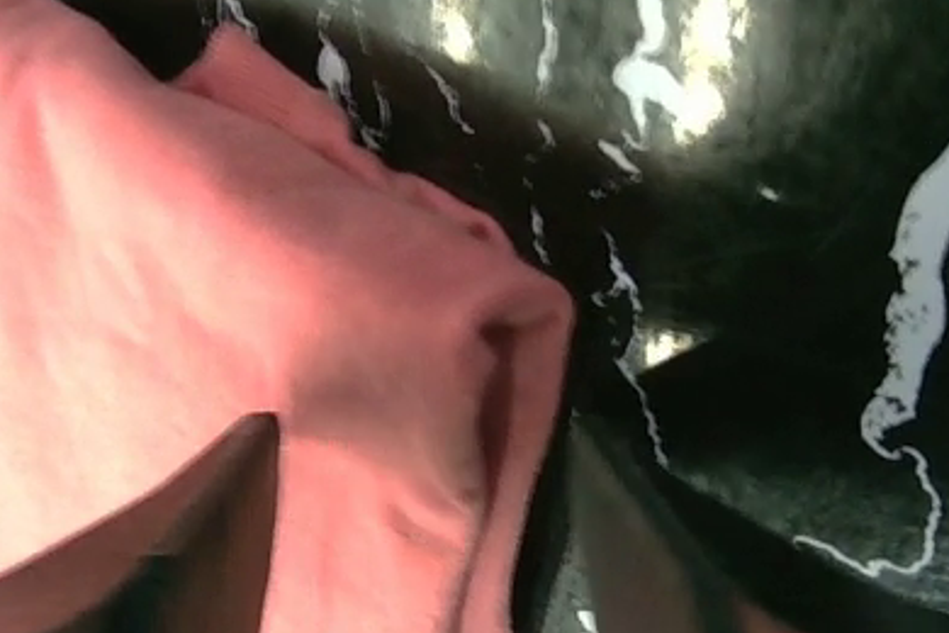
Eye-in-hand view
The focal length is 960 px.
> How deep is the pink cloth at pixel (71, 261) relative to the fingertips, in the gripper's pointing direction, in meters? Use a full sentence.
The remaining forward travel before the fingers are even with the pink cloth at pixel (71, 261) is 0.035 m.
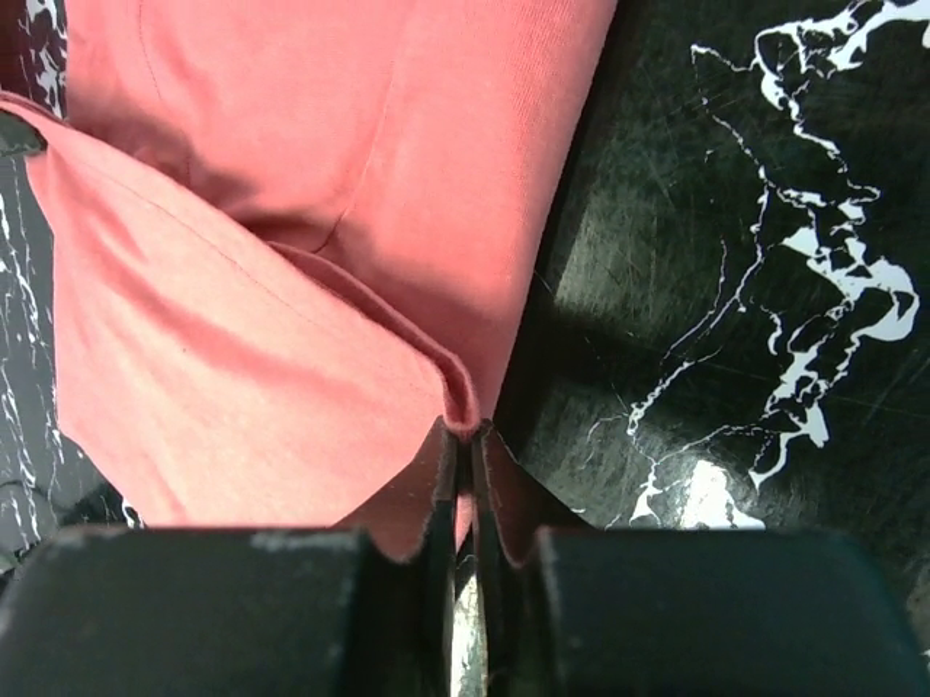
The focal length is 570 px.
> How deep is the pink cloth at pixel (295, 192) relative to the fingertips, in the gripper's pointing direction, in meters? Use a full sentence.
The remaining forward travel before the fingers are even with the pink cloth at pixel (295, 192) is 0.082 m.
